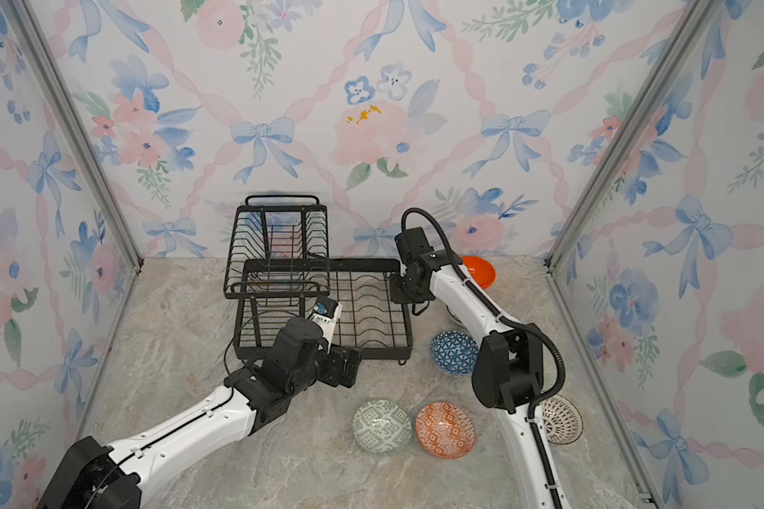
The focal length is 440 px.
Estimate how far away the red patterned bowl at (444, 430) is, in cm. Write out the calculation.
Physical span ≈ 10.8 cm
Edges: (425, 449), (462, 411)
Span in pixels = √((462 - 425)² + (449 - 411)²) = 53 px
Depth = focal length × physical span / span in pixels = 440 × 10.8 / 53 = 89.7 cm
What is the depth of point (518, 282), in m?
1.18
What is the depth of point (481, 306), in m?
0.71
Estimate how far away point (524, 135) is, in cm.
97.5
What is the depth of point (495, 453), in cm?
89.0
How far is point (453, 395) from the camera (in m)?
0.97
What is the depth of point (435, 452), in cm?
87.5
